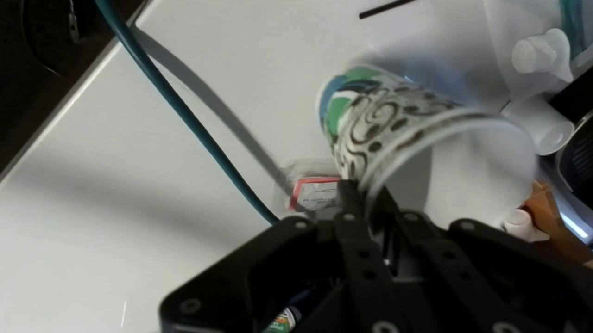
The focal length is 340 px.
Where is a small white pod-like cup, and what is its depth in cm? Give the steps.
Position in the image: (540, 125)
Edges: (522, 101), (562, 146)
Span in the image = sqrt((562 - 522)^2 + (146 - 101)^2) = 60 px
Actual span: about 5.4 cm
Depth = focal length * actual span / span in the image = 340 * 5.4 / 60 = 30.6 cm
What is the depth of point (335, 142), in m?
0.195
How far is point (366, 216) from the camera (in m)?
0.152
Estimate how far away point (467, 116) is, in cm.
13.8
